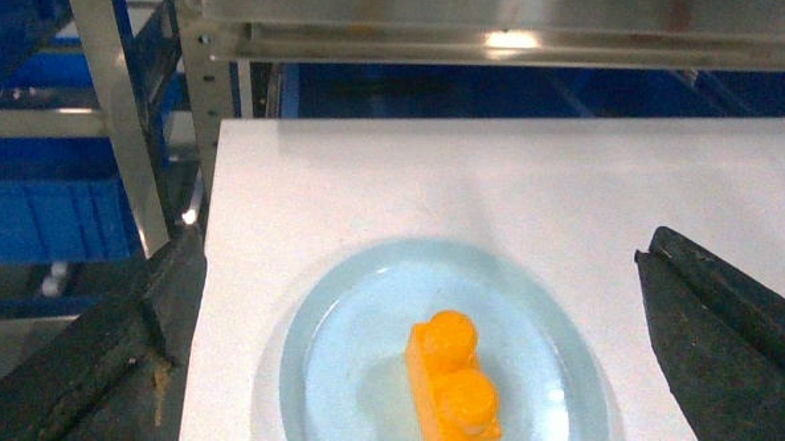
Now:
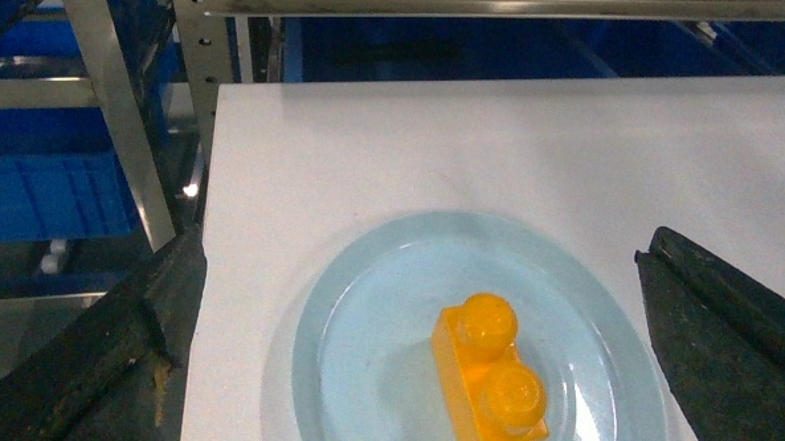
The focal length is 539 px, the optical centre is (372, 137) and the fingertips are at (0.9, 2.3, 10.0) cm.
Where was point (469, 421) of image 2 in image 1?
[433, 423]
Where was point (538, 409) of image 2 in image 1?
[492, 412]
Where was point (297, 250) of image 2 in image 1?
[287, 272]
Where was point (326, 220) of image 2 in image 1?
[314, 244]
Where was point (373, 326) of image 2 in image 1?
[354, 341]
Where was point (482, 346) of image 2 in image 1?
[446, 357]
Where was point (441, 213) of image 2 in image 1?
[418, 240]
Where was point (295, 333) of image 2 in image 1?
[283, 347]
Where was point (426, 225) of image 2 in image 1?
[404, 251]
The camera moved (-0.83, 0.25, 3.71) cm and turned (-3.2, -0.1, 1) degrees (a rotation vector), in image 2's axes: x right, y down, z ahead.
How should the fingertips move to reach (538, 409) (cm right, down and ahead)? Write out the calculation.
Match in image 1: (492, 412)
Lens distortion: small
With the camera's turn undone = (492, 412) rotated by (3.2, 0.1, -1) degrees = (494, 373)
Disparity in x = 494 − 538 = -44 px
Pixels from centre = 494 − 372 = 122 px
Depth = (focal length × move right − pixels from centre × move ahead) / disparity = (539 × (-0.83) − 122 × 3.71) / (-44) = (-447.37 − 452.62) / (-44) = -899.99 / (-44) = 20.5 cm
Right of the camera ≈ 6.4 cm
Down from the camera ≈ 10.5 cm
From the fingertips = (right, down, depth) − fingertips = (6.4, 10.5, 20.5) − (0.9, 2.3, 10.0) = (5.5, 8.2, 10.5) cm
Is that point where the fingertips would close? no
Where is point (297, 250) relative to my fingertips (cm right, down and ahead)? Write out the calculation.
Match in image 1: (287, 272)
Lens distortion: small
With the camera's turn undone = (287, 272) rotated by (3.2, 0.1, -1) degrees = (291, 242)
Disparity in y = 242 − 250 = -8 px, too small to triangulate
Estimated depth ≈ 31.9 cm
Right of the camera = (x − centre x) × depth / focal length = (297 − 372) × 31.9 / 539 = -4.4 cm
Down from the camera = (y − centre y) × depth / focal length = (250 − 137) × 31.9 / 539 = 6.7 cm
From the fingertips = (right, down, depth) − fingertips = (-4.4, 6.7, 31.9) − (0.9, 2.3, 10.0) = (-5.3, 4.4, 21.9) cm
Is that point where the fingertips would close? no
